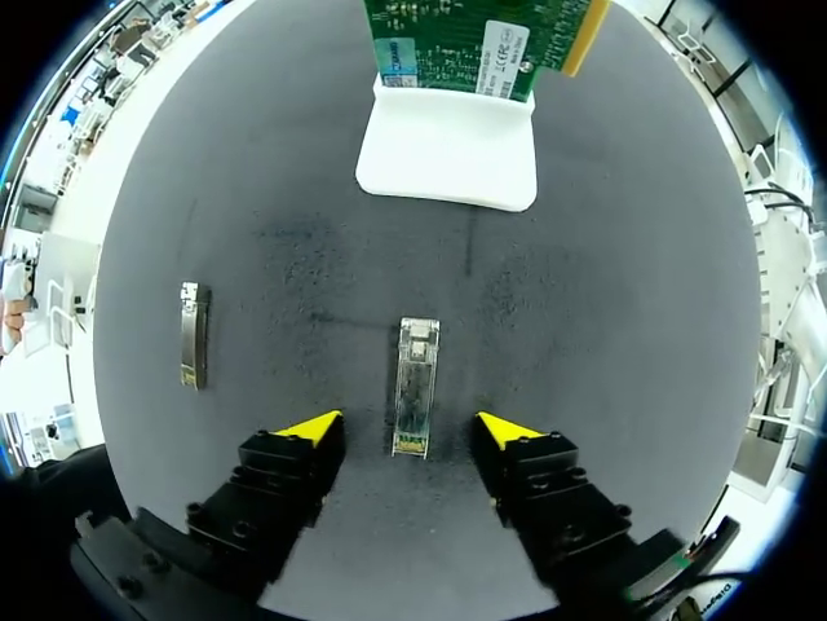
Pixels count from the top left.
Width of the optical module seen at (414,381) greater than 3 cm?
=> Nope.
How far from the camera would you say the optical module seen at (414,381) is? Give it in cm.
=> About 10.4 cm.
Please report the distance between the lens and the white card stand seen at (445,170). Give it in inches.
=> About 4.2 in.
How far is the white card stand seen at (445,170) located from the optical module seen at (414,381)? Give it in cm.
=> About 8.9 cm.
